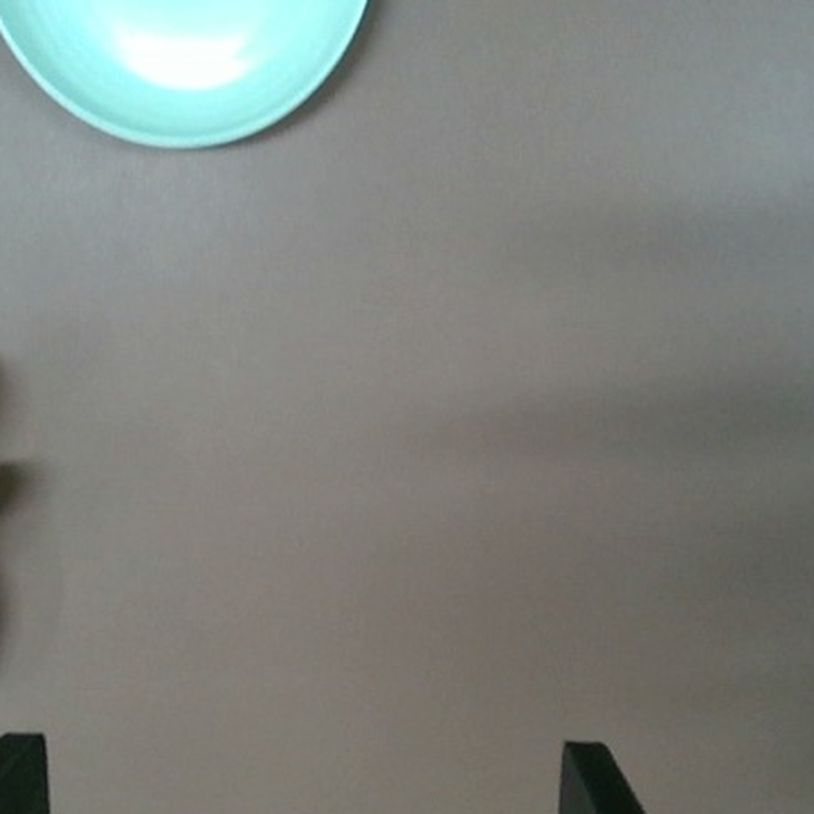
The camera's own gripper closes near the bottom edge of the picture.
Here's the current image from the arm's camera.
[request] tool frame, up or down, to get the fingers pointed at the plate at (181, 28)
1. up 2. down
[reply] 1
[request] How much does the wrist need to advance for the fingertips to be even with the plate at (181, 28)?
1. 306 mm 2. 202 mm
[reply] 1
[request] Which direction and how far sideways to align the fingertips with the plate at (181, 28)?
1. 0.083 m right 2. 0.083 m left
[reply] 2
